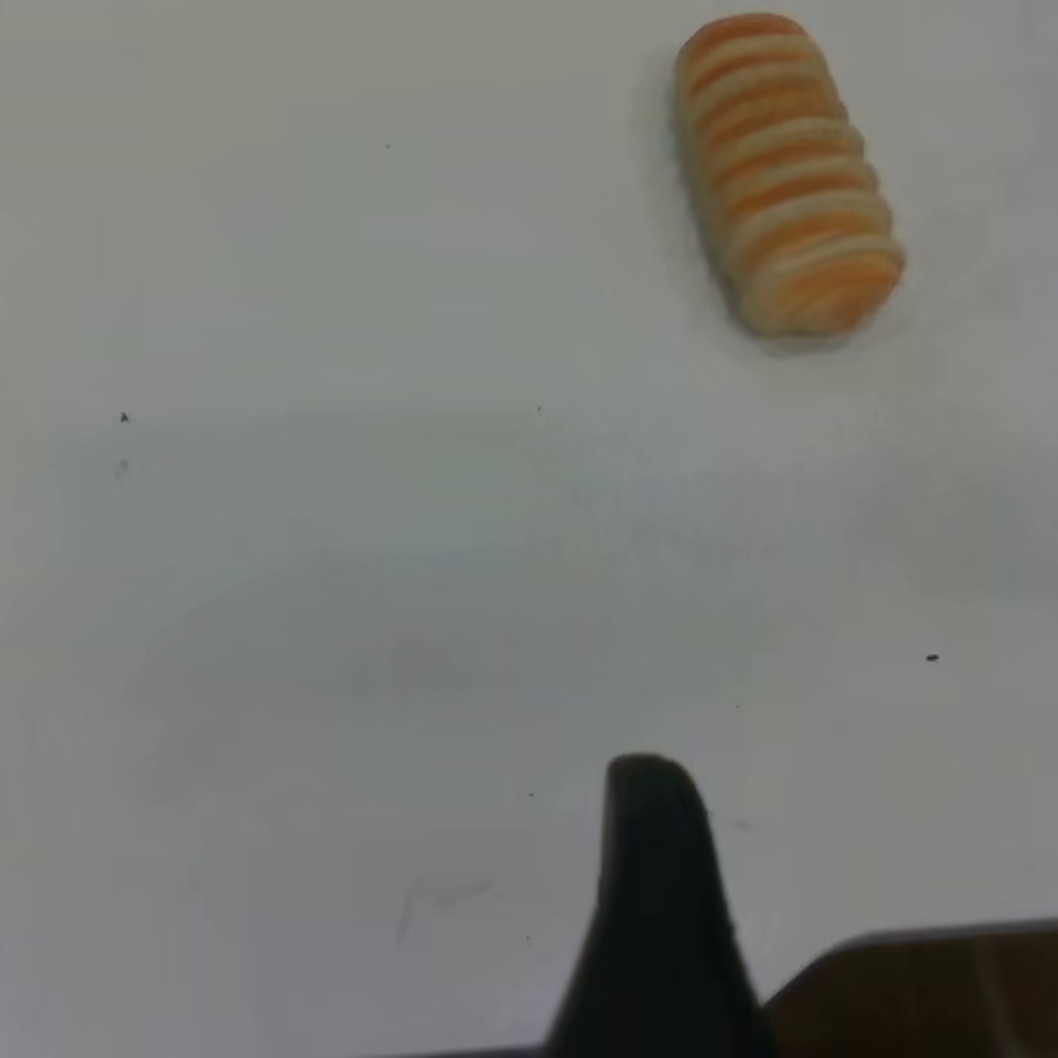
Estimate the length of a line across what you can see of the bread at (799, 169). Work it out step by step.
Physical size: about 6.7 cm
Opposite edges: (694, 211), (862, 145)
Size in the image = sqrt((862 - 694)^2 + (211 - 145)^2) = 180 px
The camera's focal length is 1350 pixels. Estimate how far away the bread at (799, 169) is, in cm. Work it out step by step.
Distance = focal length * physical size / size in the image = 1350 * 6.7 / 180 = 50.2 cm
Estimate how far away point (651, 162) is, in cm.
55.9
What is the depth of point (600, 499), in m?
0.485
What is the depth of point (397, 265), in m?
0.533
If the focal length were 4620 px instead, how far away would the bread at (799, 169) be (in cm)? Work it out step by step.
Distance = focal length * physical size / size in the image = 4620 * 6.7 / 180 = 172.0 cm
